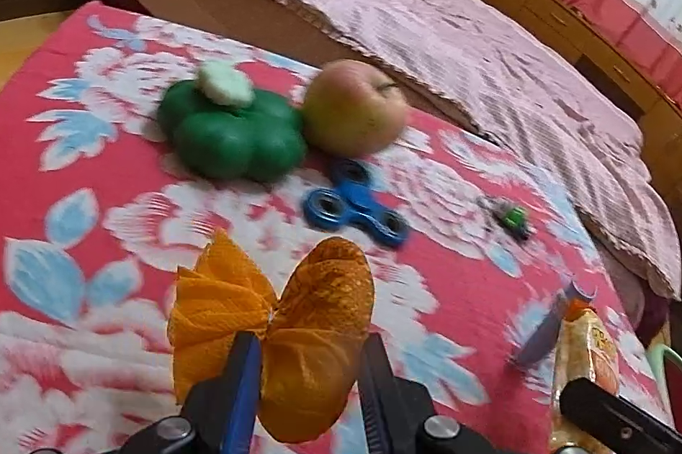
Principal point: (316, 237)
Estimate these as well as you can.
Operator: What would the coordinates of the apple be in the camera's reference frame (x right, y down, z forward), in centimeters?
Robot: (2.7, -7.7, 27.0)
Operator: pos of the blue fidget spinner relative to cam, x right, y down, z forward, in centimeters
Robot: (2.6, -0.9, 26.9)
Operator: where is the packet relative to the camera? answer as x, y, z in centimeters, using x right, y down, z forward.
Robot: (12.9, 5.7, 17.2)
